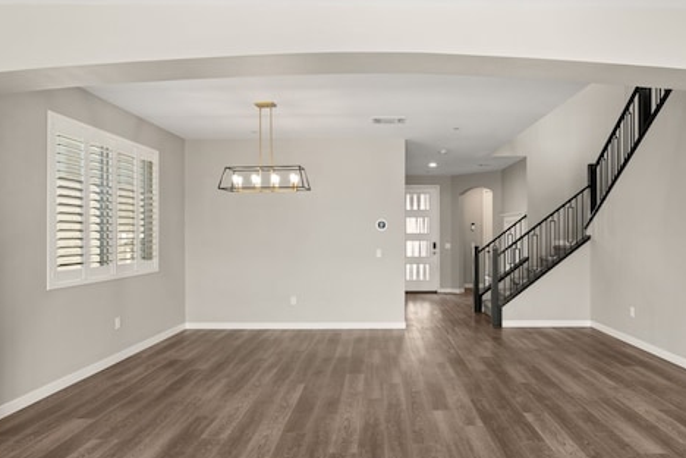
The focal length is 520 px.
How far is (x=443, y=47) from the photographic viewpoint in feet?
10.5

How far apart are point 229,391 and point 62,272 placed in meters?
1.95

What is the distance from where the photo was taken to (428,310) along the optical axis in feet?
31.8

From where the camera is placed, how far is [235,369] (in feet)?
18.3

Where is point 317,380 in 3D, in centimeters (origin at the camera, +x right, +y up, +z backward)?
(-24, -147, -504)

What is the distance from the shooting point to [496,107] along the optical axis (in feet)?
19.3

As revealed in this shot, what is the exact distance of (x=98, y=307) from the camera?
5646mm

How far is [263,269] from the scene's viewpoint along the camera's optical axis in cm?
793

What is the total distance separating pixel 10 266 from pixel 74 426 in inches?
56.4

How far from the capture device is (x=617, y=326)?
22.1 feet

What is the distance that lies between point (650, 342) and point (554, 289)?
185 cm

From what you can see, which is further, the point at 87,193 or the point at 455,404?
the point at 87,193

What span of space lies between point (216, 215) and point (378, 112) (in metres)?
3.21

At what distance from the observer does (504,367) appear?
538 cm

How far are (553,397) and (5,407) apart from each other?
14.8ft

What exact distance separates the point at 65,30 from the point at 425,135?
516cm

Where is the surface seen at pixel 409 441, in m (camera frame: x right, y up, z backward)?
(0.46, -1.45, -3.52)

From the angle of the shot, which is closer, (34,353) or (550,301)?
(34,353)

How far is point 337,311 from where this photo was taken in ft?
25.8

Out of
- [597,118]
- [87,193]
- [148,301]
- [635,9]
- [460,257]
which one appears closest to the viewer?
[635,9]

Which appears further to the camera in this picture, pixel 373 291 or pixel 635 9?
pixel 373 291

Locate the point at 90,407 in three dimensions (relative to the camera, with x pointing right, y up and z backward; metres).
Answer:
(-2.09, -1.48, -4.43)

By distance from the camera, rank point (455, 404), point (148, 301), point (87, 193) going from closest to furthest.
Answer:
point (455, 404) < point (87, 193) < point (148, 301)
